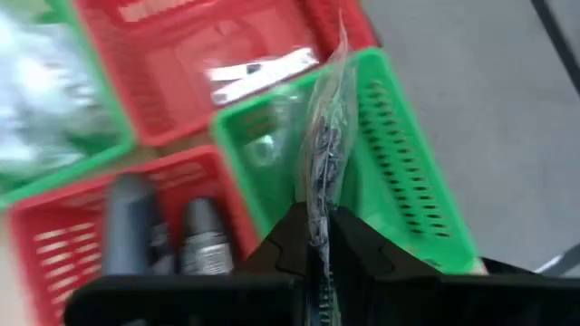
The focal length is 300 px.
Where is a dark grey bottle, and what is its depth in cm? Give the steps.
Pixel: (206, 254)
Opposite edges: (185, 237), (227, 234)
Apparent span = sqrt((227 - 185)**2 + (237 - 234)**2) = 42 px
Physical span ~ 2.6 cm
Depth = focal length * physical span / apparent span = 300 * 2.6 / 42 = 18.6 cm
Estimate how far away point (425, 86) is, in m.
1.21
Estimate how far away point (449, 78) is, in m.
1.23
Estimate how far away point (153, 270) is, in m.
0.15
